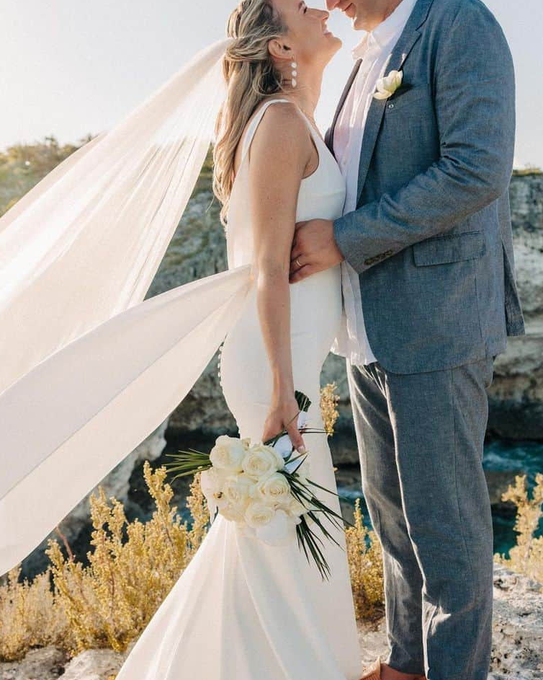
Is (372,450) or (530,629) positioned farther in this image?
(530,629)

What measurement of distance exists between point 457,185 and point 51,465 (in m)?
1.50

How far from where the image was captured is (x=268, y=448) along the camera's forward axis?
222cm

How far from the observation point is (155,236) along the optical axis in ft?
9.06

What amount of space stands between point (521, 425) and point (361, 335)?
1799 cm

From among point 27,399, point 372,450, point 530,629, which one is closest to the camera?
point 27,399

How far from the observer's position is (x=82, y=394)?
6.74 ft

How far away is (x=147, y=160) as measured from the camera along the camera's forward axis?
9.09 feet

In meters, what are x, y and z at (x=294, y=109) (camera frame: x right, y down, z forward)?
(0.08, -0.75, 2.43)

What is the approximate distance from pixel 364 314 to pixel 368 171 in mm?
482

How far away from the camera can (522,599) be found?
3.62 metres

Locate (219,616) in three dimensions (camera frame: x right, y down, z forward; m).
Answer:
(-0.16, 0.85, 2.28)

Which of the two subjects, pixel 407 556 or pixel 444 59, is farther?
pixel 407 556

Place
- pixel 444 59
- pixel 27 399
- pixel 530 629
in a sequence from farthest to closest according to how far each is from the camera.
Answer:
pixel 530 629
pixel 444 59
pixel 27 399

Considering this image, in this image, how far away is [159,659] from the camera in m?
2.33

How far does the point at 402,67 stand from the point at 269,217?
670 mm

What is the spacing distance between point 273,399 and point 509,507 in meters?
12.8

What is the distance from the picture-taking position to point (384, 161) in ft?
8.13

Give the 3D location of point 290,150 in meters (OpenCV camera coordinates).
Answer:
(0.06, -0.60, 2.37)

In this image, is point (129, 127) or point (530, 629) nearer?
point (129, 127)

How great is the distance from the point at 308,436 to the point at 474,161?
40.4 inches

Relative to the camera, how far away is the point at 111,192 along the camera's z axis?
106 inches

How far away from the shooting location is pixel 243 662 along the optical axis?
222 centimetres
